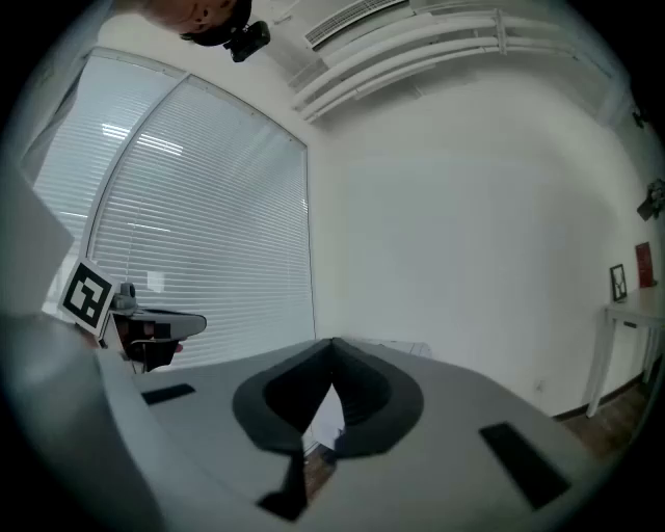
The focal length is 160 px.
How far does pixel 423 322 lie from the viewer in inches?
32.40

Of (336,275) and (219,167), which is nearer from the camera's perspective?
(219,167)

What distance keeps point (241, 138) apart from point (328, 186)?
2.657 ft

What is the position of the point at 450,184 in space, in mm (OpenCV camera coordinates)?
(721, -492, 773)

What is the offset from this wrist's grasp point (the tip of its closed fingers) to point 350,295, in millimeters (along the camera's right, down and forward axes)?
(137, 179, 1039)

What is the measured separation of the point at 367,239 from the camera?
110.2 cm

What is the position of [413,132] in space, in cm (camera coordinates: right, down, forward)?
(61.3, -101.4, 91.8)

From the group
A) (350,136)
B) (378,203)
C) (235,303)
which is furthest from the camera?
(350,136)

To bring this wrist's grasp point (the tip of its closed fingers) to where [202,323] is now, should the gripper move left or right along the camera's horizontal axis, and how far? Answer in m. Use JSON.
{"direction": "left", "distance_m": 0.168}

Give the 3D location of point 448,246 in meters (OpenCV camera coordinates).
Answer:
(0.658, -0.100, 0.779)

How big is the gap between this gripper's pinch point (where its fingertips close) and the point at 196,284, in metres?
0.67

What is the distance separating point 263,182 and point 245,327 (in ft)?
2.63

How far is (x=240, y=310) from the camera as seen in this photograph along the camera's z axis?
0.64 meters

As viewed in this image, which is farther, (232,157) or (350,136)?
(350,136)

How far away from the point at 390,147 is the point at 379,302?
3.914 ft

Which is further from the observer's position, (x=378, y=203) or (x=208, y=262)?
(x=378, y=203)

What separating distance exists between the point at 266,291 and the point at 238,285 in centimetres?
14.8

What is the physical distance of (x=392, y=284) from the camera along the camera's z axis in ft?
3.17

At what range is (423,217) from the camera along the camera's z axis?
875mm

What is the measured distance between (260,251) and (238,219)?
0.641 ft

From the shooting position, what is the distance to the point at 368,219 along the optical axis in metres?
1.11

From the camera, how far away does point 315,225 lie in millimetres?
1099

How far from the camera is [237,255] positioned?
2.192 feet

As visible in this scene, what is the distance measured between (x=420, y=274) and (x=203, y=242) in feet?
3.69

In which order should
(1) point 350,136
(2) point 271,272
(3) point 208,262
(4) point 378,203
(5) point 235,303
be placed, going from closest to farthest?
(3) point 208,262
(5) point 235,303
(2) point 271,272
(4) point 378,203
(1) point 350,136

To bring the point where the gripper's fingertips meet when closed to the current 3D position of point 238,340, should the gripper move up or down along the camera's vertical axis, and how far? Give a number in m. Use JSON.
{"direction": "down", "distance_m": 0.284}

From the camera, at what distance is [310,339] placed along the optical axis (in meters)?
0.93
